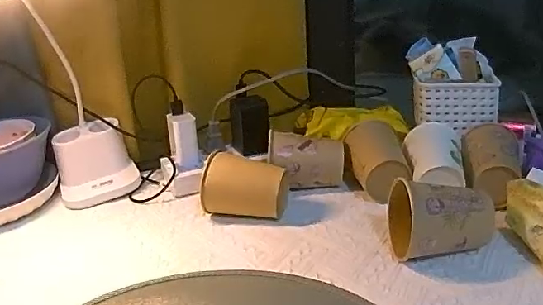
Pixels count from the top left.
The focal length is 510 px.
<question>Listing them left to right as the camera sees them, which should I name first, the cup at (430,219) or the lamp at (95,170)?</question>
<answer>The lamp.</answer>
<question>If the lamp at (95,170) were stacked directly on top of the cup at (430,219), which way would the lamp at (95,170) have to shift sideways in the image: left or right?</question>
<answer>Right.</answer>
